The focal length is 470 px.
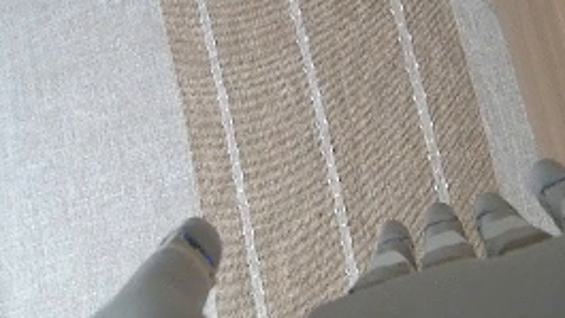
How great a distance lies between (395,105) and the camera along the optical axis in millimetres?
503

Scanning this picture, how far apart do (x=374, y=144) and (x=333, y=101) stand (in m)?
0.062

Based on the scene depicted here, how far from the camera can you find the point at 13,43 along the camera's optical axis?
0.647m

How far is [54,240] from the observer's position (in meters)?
0.615

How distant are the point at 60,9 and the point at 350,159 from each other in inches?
16.77

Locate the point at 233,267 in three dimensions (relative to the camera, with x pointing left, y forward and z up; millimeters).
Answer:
(56, 546, -114)

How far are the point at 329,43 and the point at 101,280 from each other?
38.4cm

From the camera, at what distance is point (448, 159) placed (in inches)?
19.16

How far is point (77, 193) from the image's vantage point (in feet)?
1.998

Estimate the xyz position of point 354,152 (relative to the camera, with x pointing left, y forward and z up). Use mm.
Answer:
(-79, 513, 7)

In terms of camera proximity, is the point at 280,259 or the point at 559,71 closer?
the point at 559,71

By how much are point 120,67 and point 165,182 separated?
0.149 m

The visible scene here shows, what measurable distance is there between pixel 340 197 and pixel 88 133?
1.085 feet

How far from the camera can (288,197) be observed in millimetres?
531

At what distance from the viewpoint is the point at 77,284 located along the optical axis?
0.603 m

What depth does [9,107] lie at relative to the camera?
2.114 ft

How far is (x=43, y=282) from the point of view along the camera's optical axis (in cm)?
61.7

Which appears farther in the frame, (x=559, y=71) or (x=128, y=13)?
(x=128, y=13)

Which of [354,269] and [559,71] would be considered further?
[354,269]

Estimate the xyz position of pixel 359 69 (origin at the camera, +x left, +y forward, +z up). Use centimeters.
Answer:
(-8.4, 51.5, 9.0)

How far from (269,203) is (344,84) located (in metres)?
0.148
